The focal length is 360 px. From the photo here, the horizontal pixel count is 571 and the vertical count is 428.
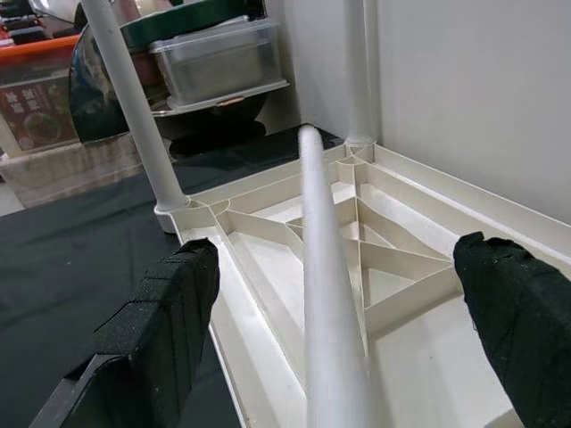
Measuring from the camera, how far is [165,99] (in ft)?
3.388

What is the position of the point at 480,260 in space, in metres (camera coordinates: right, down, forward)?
(0.047, 0.012, 0.085)

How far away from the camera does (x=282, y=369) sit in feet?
0.906

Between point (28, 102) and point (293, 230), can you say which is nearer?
point (293, 230)

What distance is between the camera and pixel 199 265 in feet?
0.293

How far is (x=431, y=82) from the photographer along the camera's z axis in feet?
1.625

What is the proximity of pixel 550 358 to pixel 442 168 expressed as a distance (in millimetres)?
498

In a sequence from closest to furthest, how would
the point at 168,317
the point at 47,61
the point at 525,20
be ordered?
the point at 168,317 → the point at 525,20 → the point at 47,61

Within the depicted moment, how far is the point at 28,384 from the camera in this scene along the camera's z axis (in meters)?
0.346

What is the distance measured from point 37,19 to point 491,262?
1.351 meters

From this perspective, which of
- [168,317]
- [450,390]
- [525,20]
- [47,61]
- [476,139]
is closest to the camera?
[168,317]

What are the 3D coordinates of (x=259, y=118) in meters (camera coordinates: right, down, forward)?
(-0.073, -0.270, 1.066)

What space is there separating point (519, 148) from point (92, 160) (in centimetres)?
112.0

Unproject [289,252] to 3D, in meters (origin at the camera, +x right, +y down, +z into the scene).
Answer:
(0.006, 0.049, 0.411)

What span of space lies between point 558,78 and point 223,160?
0.563m

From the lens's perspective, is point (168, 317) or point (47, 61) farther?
point (47, 61)

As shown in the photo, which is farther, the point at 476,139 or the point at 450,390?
the point at 476,139

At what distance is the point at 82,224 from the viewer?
24.28 inches

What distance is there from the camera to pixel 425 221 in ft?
1.412

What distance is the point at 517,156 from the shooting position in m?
0.411

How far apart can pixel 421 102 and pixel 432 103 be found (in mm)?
20

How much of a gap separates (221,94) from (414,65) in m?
0.486

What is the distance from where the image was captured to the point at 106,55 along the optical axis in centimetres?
43.6
